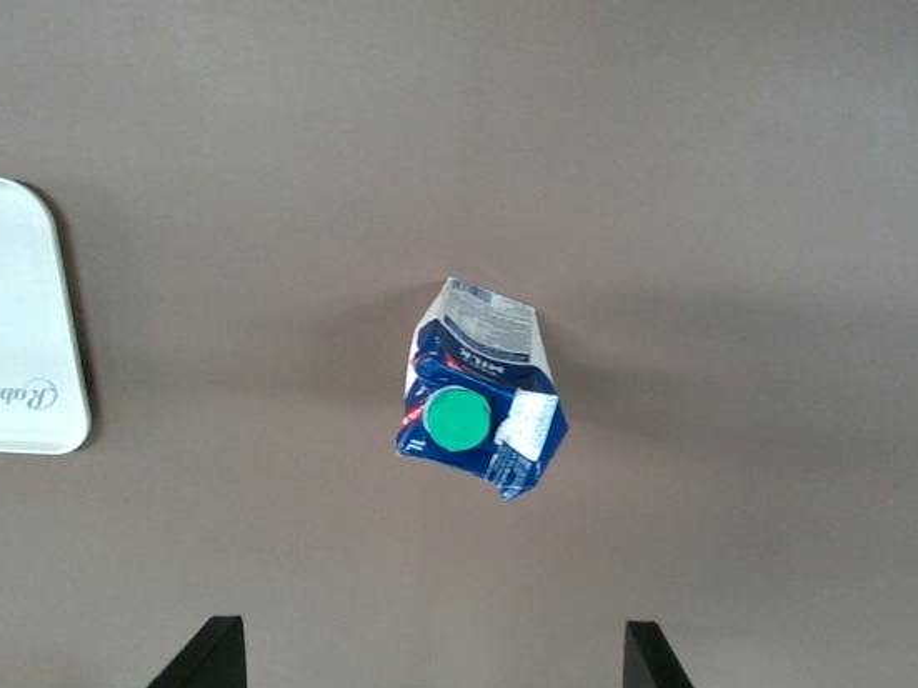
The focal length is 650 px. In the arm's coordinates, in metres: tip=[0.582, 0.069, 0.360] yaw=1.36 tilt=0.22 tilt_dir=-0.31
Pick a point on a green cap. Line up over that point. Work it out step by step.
Green cap: at (455, 412)
Spot straight below the gripper: (465, 409)
Offset right in the image ≈ -0.006 m
Offset up in the image ≈ -0.001 m
Image right, in the arm's axes = (cos(yaw), sin(yaw)) = (cos(1.36), sin(1.36)) = (0.209, 0.978)
Image up, in the arm's axes = (-sin(yaw), cos(yaw)) = (-0.978, 0.209)
Move = offset right × image right + offset up × image up = -0.006 × (0.209, 0.978) + (-0.001) × (-0.978, 0.209) = (0.000, -0.006) m
New position = tip + move = (0.582, 0.069) + (0.000, -0.006) = (0.582, 0.063) m
Length of the move = √(0.000² + (-0.006)²) = 0.006 m
Lined up already (within 0.02 m)? 0.006 < 0.02, so yes
